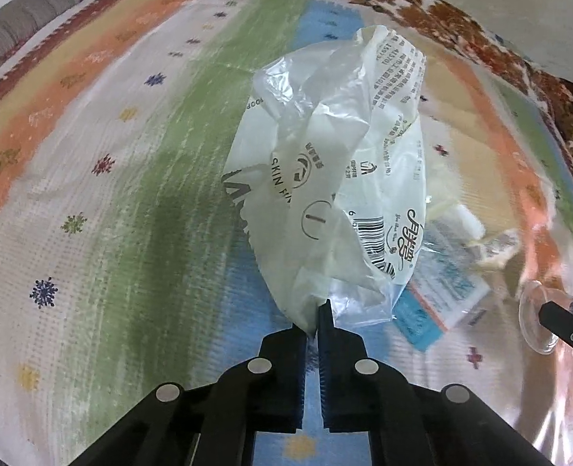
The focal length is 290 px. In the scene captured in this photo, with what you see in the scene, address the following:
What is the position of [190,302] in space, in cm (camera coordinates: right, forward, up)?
(-6.1, 17.4, -4.3)

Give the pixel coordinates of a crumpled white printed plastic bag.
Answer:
(341, 173)

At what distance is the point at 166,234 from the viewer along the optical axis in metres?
0.192

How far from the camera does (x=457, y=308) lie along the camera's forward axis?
184 mm

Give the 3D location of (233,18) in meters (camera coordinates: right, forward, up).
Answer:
(-0.095, 0.378, 0.349)

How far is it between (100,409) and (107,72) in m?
0.345

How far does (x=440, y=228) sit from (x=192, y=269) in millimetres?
190

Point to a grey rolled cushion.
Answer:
(3, 35)

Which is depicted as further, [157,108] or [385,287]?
[157,108]

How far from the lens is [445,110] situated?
35.7 centimetres

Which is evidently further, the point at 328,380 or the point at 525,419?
the point at 525,419

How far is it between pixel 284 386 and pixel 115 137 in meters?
0.251

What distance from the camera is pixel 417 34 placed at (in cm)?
54.2

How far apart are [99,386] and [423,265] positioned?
0.786 ft

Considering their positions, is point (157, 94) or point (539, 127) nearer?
point (157, 94)

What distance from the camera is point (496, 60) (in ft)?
2.017

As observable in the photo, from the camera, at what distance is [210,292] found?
0.180 meters

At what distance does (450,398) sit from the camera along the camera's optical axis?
0.186 ft

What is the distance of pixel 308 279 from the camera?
107 mm
